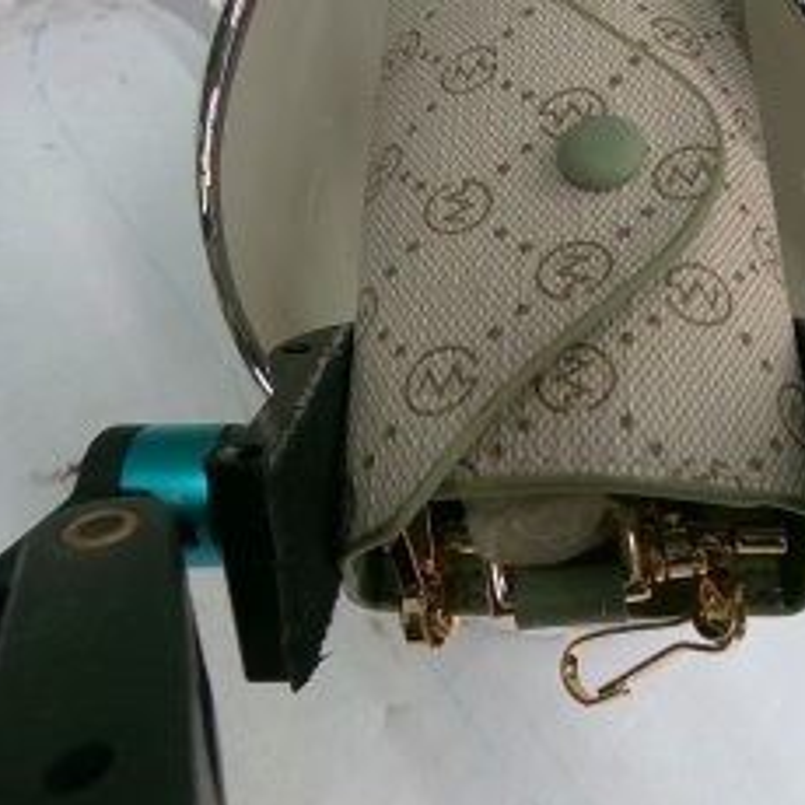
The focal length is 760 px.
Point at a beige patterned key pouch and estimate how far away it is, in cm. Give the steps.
Position in the image: (579, 407)
Opposite edges: (362, 311), (785, 311)
Span in the image = 785 - 362 = 423 px
True span: about 5.5 cm
Depth = focal length * true span / span in the image = 760 * 5.5 / 423 = 9.9 cm
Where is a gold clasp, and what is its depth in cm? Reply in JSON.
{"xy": [719, 621], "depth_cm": 9.5}
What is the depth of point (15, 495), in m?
0.16
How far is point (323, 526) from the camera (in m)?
0.09
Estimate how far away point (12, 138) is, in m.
0.18
